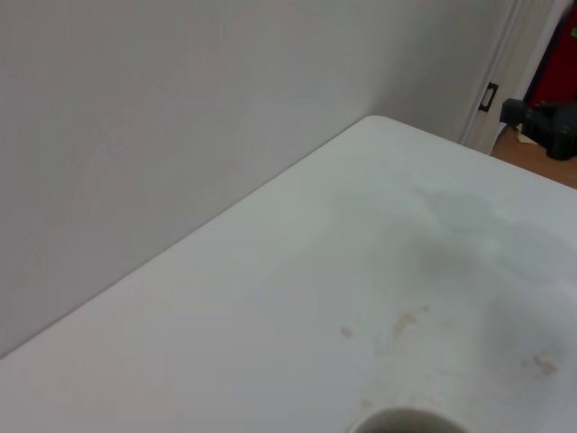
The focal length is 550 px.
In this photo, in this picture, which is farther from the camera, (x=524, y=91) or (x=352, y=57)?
(x=524, y=91)

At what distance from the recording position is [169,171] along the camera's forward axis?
432 millimetres

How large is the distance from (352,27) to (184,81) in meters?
0.27

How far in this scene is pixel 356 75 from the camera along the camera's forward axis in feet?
2.20

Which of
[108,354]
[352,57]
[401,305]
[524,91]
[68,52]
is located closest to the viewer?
[68,52]

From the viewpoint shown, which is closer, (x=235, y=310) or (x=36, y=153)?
(x=36, y=153)

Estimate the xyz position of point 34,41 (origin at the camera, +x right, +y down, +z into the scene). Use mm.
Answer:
(-127, -91, 284)

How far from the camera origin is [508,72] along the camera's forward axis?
2249 mm

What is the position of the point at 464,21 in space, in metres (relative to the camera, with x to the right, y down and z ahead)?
(0.330, -0.358, 1.004)

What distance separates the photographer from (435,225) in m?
0.57

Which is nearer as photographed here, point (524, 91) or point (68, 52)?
point (68, 52)

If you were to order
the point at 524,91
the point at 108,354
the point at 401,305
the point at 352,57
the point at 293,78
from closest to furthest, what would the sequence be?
the point at 108,354
the point at 401,305
the point at 293,78
the point at 352,57
the point at 524,91

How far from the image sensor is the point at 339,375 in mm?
396

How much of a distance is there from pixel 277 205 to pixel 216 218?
68mm

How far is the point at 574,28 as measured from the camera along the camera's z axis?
2334 millimetres

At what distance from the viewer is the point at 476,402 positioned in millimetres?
395

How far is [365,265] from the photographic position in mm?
501

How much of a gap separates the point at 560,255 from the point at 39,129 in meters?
0.49

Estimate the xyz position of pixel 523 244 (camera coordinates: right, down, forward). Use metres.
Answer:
(0.245, 0.026, 0.565)

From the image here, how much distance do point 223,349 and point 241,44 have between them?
23.6 centimetres

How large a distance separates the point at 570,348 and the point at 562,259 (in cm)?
12.8

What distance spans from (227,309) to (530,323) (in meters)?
0.26

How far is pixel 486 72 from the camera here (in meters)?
1.45
